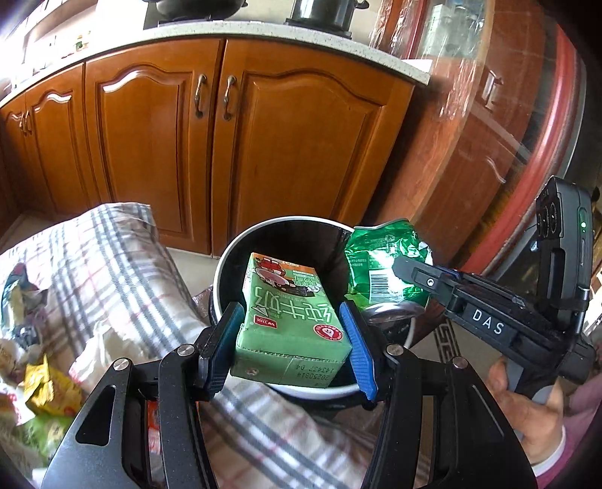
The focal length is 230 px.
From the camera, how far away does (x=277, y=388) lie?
15.5cm

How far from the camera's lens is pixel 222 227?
27.97 inches

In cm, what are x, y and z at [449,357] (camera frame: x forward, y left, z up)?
(72.0, -66.7, -45.9)

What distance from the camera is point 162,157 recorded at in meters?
0.540

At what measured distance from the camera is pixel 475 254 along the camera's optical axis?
27.6 cm

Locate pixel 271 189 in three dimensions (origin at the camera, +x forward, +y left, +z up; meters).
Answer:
(0.619, 0.050, 0.156)

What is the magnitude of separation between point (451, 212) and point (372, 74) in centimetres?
37.5

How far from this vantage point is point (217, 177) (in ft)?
1.935

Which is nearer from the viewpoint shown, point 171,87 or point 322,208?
point 171,87

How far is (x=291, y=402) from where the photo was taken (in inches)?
6.09

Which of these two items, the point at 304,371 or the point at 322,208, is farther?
the point at 322,208

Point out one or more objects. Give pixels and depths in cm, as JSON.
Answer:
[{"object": "round bin", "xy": [222, 271], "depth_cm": 20.5}, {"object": "green drink carton", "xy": [289, 323], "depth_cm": 9.0}, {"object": "can", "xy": [380, 259], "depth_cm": 17.3}, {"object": "plaid cloth", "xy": [124, 271], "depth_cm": 18.5}]

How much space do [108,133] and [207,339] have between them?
2.407 feet

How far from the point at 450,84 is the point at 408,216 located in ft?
1.220

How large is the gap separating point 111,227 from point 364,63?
55.6cm

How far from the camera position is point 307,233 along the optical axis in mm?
290

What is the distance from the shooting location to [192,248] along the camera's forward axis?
30.77 inches

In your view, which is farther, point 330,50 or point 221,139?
point 221,139
